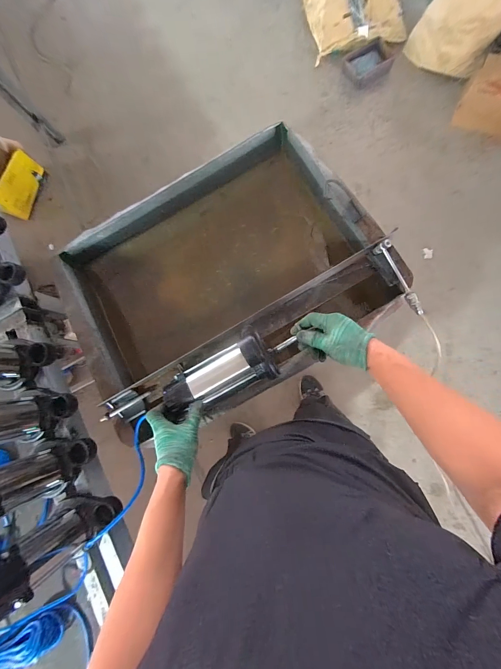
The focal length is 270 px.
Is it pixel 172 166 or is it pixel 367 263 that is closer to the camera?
pixel 367 263

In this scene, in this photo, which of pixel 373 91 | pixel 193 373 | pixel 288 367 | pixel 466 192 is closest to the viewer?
pixel 193 373

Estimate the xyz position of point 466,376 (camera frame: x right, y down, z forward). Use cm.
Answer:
(106.0, 20.8, 133.6)

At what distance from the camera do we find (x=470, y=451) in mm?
331

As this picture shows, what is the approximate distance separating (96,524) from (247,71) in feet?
7.61

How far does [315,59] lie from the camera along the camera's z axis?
5.609 feet

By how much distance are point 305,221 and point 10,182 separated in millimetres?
1836

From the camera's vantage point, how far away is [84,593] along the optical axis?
600 millimetres

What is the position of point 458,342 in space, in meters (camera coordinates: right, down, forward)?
(1.031, 0.038, 1.351)

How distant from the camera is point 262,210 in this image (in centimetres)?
84.3

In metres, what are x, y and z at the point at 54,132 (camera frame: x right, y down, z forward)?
(-1.240, -1.271, 1.718)

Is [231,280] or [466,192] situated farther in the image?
[466,192]

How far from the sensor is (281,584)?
20.6cm

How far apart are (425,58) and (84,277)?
2136mm

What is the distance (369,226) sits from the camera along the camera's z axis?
0.64 metres

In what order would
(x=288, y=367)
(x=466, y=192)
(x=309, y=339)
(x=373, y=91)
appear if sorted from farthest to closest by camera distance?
(x=373, y=91)
(x=466, y=192)
(x=288, y=367)
(x=309, y=339)

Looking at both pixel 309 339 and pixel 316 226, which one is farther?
pixel 316 226

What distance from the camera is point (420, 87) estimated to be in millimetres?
1583

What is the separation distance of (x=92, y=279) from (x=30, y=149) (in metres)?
1.52

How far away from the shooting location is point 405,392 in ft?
1.31

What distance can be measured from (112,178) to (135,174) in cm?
14.9

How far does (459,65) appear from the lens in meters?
1.49

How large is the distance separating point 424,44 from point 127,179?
6.104ft
